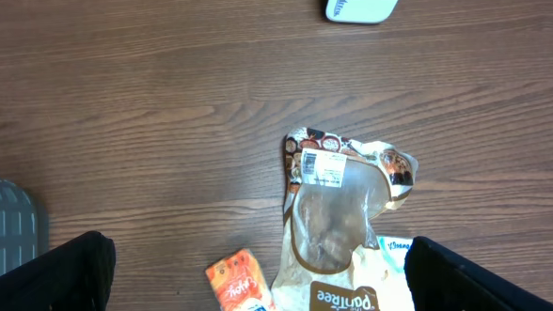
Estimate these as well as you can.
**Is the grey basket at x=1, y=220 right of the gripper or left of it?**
Left, as far as I can tell.

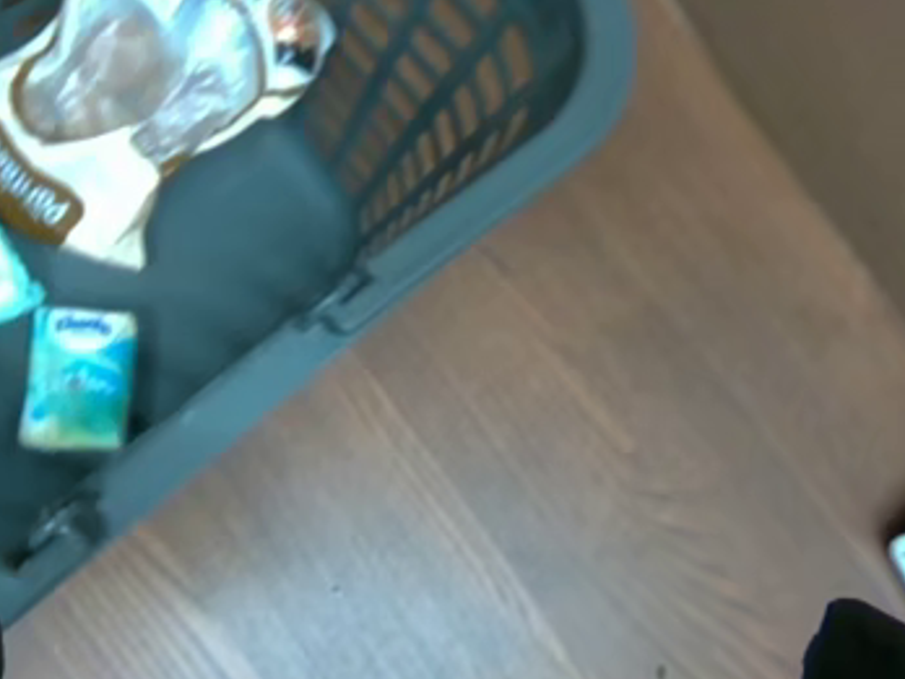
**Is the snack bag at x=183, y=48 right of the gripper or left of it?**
Left, as far as I can tell.

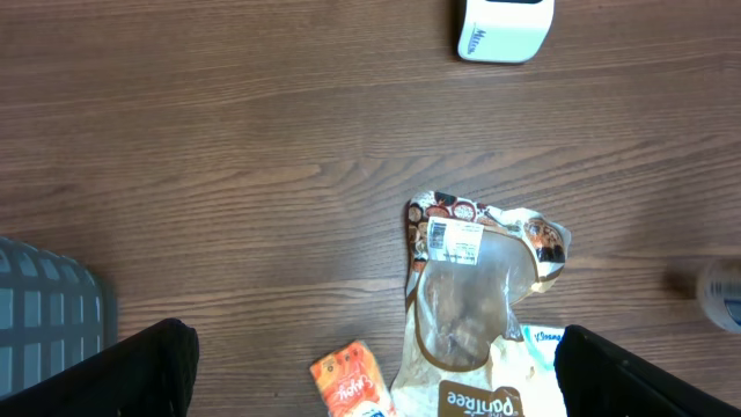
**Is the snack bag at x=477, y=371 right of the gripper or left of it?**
Right, as far as I can tell.

